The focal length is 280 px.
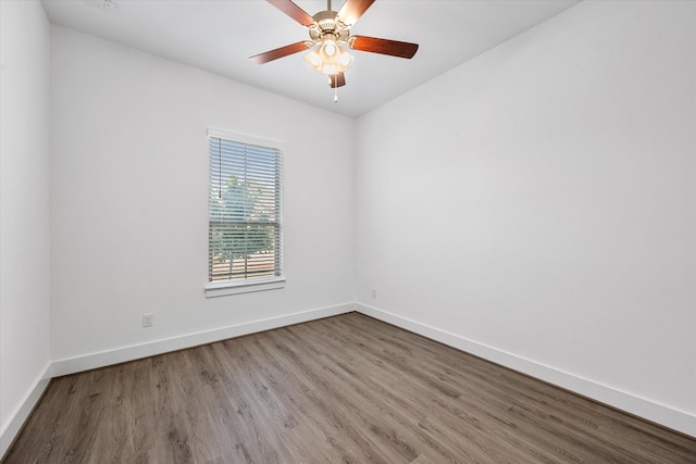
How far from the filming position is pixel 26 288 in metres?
1.87

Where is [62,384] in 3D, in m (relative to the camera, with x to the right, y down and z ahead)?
(-2.28, 1.22, 2.23)

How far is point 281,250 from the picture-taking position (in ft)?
12.0

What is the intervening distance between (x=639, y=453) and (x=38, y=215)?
4207 mm

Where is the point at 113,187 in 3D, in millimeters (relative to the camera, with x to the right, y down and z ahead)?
(-2164, -412, 2578)

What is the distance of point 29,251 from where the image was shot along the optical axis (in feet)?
6.30

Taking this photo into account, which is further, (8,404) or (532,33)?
(532,33)

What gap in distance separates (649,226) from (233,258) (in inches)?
144

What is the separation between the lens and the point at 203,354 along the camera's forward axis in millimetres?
2785

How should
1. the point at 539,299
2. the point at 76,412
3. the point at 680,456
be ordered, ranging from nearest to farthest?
1. the point at 680,456
2. the point at 76,412
3. the point at 539,299

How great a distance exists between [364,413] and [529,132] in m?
2.61

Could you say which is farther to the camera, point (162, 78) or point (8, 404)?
point (162, 78)

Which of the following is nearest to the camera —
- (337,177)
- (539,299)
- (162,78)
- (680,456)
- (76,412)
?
(680,456)

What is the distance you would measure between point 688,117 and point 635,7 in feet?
2.80

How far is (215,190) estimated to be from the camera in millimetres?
3146

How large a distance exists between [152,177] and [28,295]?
4.32 ft

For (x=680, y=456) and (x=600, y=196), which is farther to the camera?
(x=600, y=196)

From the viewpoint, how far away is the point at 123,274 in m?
2.61

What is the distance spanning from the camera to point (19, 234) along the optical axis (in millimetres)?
1749

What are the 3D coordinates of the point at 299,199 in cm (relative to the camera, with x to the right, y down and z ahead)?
(-66, -44, 379)

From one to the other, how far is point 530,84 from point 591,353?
2.22m

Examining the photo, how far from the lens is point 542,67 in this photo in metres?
2.33

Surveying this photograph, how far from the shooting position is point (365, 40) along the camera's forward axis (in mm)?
1938
